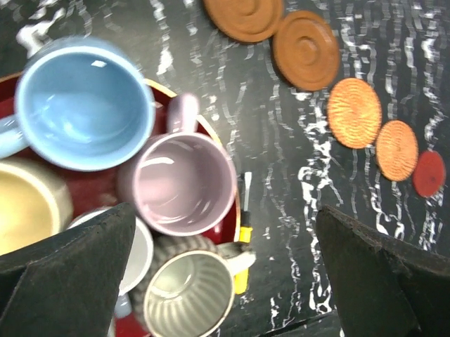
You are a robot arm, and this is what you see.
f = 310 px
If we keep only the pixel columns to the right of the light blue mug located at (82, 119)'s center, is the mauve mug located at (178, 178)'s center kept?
yes
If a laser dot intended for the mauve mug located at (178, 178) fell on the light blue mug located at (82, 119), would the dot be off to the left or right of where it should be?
left
